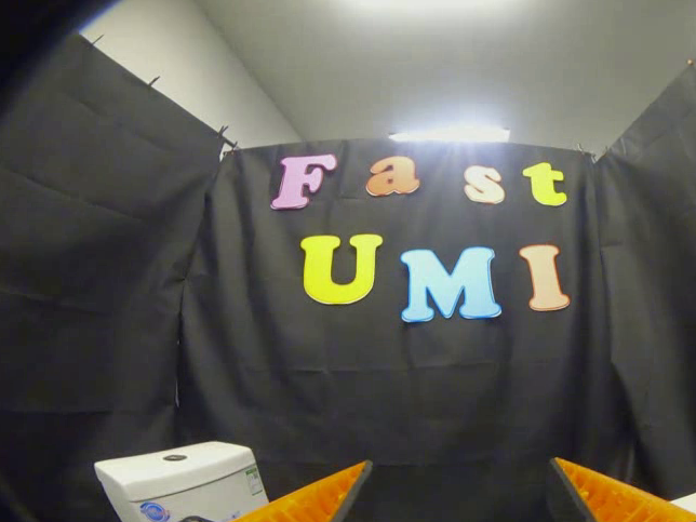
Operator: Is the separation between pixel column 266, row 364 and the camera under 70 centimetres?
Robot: no
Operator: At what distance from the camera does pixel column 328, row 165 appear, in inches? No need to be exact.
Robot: 69 inches
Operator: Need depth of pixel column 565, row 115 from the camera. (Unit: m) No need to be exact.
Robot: 2.79 metres
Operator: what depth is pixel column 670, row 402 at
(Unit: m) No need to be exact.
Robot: 0.59 metres
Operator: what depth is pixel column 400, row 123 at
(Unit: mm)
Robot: 3648 millimetres
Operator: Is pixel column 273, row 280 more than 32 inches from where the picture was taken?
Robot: yes
